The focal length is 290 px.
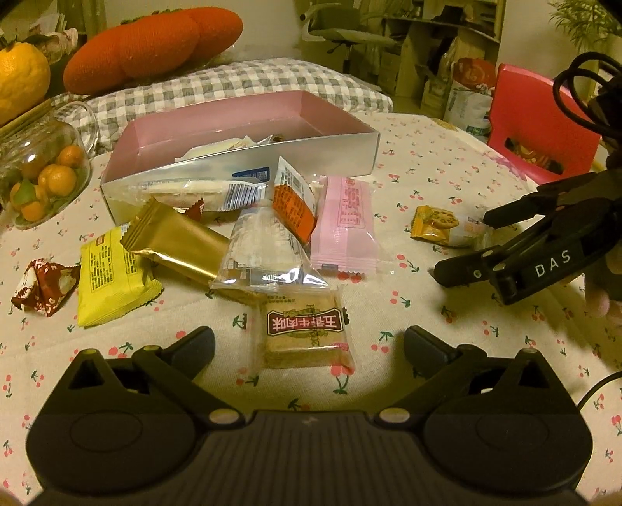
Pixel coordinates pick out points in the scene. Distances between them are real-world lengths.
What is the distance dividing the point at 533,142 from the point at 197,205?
683mm

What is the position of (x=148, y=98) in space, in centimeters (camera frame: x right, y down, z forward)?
(-23.5, -24.4, 32.7)

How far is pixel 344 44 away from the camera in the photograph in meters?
1.528

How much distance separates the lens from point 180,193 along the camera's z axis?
17.7cm

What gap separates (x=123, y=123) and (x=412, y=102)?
6.986 feet

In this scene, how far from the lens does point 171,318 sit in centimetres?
15.6

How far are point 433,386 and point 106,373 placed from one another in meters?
0.095

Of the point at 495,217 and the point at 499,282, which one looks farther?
the point at 495,217

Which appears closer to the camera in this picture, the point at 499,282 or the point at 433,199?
the point at 499,282

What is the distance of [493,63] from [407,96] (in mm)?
824

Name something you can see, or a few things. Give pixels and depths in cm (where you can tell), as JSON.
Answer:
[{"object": "long white packet", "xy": [202, 191], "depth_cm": 18.4}, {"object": "lotus-root biscuit packet", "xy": [442, 230], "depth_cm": 20.3}, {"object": "clear pouch", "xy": [264, 249]}, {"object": "gold bar wrapper", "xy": [175, 241], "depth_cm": 14.9}, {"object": "yellow packet", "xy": [110, 273], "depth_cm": 15.2}, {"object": "red-brown candy", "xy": [42, 286]}]

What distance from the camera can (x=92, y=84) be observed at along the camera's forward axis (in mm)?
296

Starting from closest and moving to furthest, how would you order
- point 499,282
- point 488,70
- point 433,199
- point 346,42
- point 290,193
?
point 499,282 → point 290,193 → point 433,199 → point 488,70 → point 346,42

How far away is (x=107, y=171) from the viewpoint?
19.3 cm

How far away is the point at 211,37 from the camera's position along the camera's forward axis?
348mm

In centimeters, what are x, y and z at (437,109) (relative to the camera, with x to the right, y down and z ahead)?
(86.5, -103.1, 158.5)

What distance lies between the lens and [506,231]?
230 mm

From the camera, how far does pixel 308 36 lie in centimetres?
146.9
